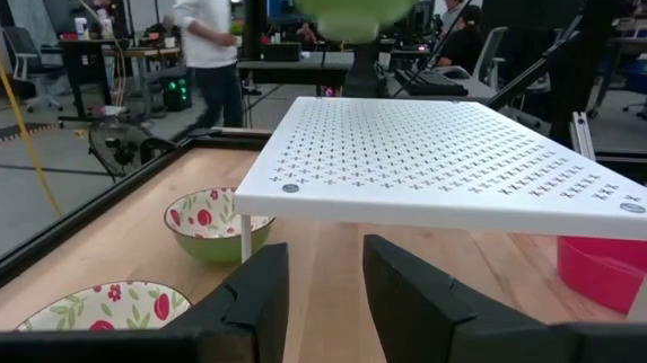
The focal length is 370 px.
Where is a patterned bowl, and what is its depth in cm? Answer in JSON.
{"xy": [129, 304], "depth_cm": 28.0}
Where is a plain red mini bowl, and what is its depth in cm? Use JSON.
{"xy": [600, 264], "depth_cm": 32.9}
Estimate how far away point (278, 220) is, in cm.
49.8
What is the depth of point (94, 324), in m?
0.27
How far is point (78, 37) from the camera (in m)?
3.86
